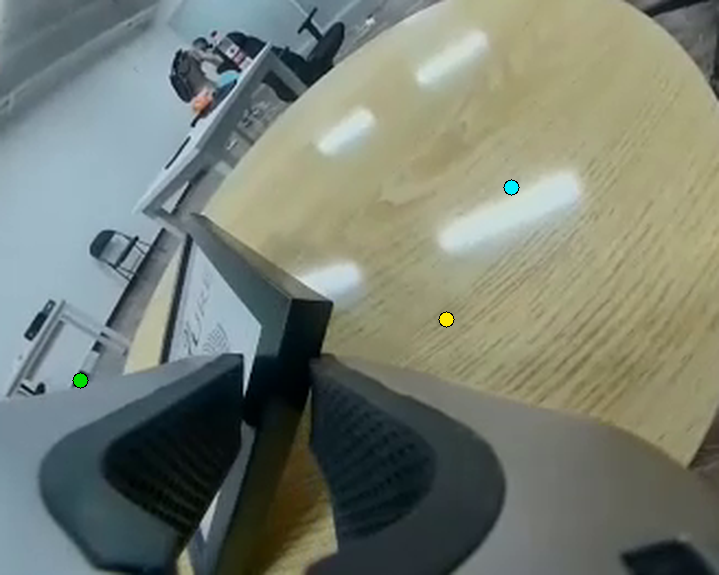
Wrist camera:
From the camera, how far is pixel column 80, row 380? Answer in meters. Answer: 3.05 metres.
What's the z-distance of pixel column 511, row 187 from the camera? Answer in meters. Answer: 0.15 metres.
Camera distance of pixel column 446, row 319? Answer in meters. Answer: 0.15 metres.
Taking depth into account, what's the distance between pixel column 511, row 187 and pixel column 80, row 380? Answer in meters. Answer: 4.47 metres.
